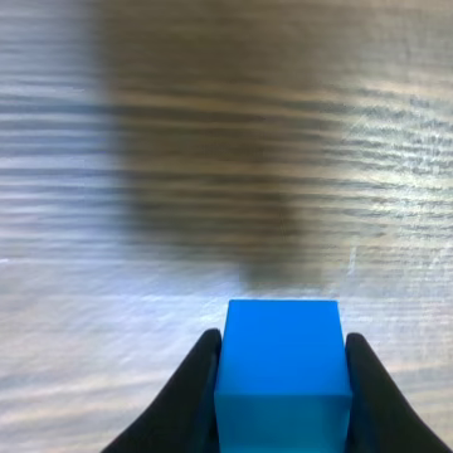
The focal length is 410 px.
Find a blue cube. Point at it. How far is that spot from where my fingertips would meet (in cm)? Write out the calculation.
Where the fingertips would meet: at (278, 357), depth ≈ 9.9 cm
Blue cube: at (283, 391), depth ≈ 7.5 cm
Forward = object depth - fingertip depth = 7.5 - 9.9 = -2.4 cm
Right of the fingertips ≈ 0.1 cm
Down from the fingertips ≈ -0.1 cm
Total distance = sqrt(forward^2 + right^2 + down^2) = sqrt((-2.4)^2 + 0.1^2 + (-0.1)^2) = 2.4 cm
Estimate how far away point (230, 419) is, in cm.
6.6
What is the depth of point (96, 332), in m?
0.133
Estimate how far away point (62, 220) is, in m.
0.112
